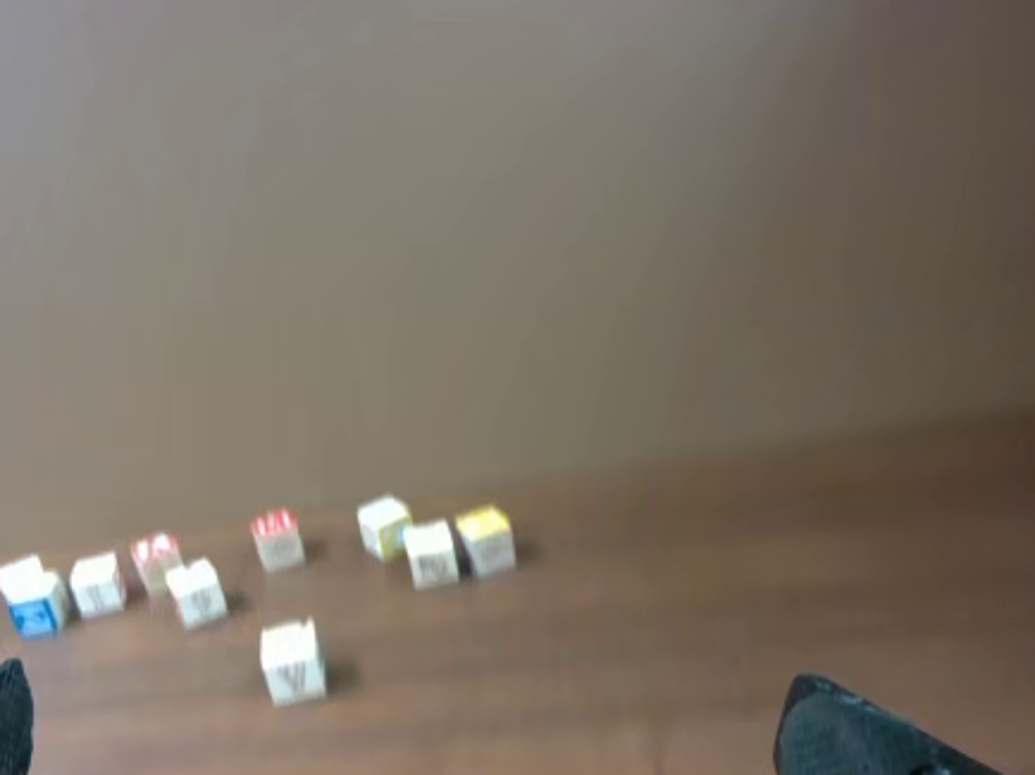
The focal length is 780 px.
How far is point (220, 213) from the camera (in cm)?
58.3
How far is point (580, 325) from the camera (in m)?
0.604
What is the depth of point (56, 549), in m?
0.689
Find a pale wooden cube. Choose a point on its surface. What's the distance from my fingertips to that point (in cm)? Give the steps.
Where the fingertips would meet: pixel (403, 711), depth ≈ 9.5 cm
Pale wooden cube: pixel (199, 594), depth ≈ 52.3 cm
Forward = object depth - fingertip depth = 52.3 - 9.5 = 42.8 cm
Right of the fingertips ≈ -13.9 cm
Down from the fingertips ≈ 7.9 cm
Straight-line distance = sqrt(forward^2 + right^2 + down^2) = sqrt(42.8^2 + (-13.9)^2 + 7.9^2) = 45.7 cm
